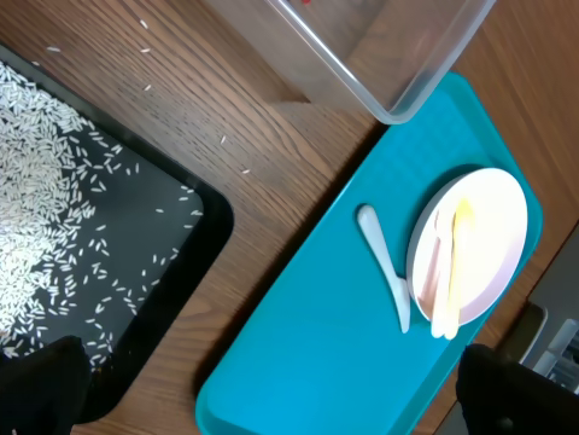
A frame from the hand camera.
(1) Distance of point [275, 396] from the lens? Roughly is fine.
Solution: 39 cm
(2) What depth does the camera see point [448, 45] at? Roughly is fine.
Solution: 26 cm
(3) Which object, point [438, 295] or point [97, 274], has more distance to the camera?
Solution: point [438, 295]
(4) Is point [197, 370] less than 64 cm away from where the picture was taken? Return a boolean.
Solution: true
